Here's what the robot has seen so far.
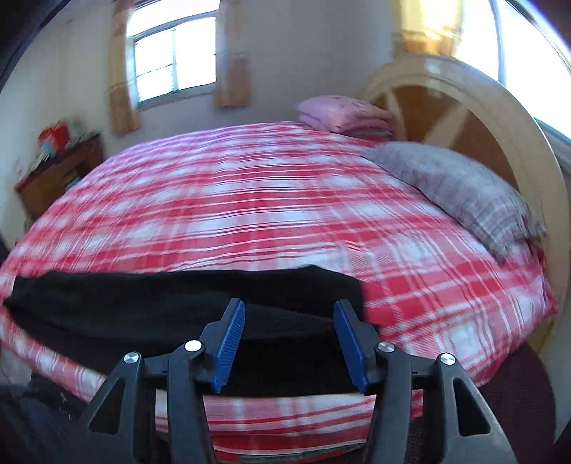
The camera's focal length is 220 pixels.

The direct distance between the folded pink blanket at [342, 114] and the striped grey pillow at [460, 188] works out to 82.4 cm.
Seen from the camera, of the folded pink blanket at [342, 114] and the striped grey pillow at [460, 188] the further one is the folded pink blanket.
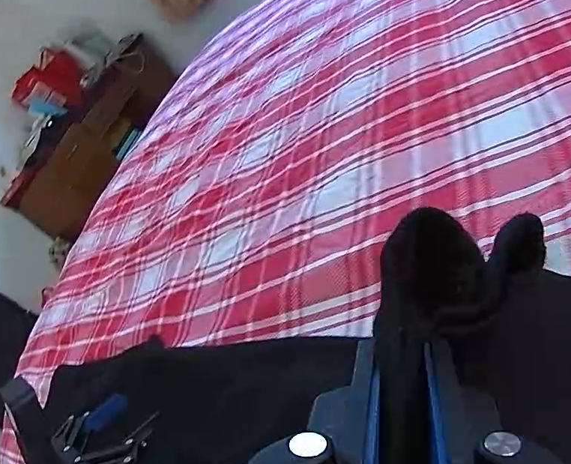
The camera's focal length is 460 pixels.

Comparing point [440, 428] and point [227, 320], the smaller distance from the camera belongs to point [440, 428].
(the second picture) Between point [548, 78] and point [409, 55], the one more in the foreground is point [548, 78].
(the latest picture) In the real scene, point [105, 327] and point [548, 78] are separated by 65.0 cm, point to point.
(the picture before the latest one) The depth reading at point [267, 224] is 42.0 cm.
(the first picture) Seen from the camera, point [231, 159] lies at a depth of 75.2 cm.
